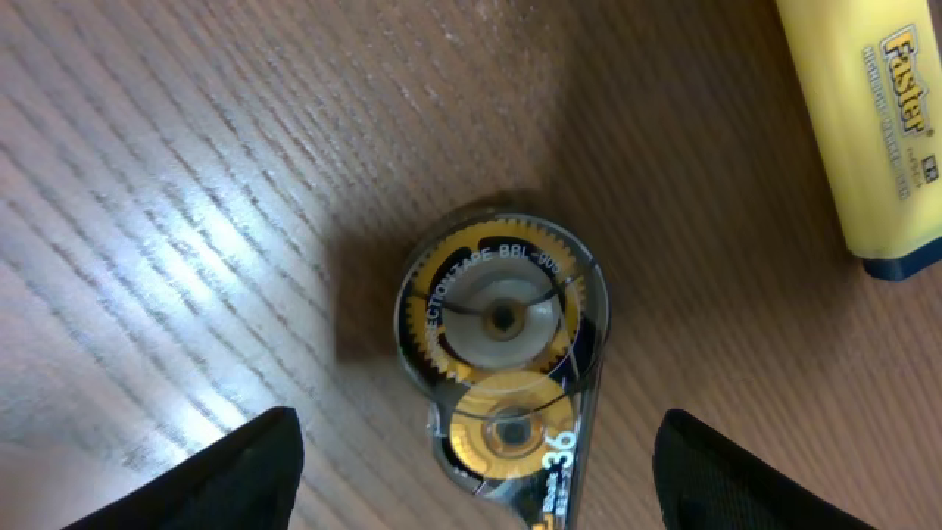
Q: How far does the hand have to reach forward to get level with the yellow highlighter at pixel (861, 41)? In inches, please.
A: Estimated 1.4 inches.
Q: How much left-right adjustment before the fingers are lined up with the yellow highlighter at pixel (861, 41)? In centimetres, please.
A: 8.0 centimetres to the right, approximately.
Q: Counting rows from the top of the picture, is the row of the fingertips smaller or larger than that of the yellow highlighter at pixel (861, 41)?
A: The row number is larger for the fingertips.
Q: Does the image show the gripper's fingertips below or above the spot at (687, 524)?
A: In the image, the gripper's fingertips are above the spot at (687, 524).
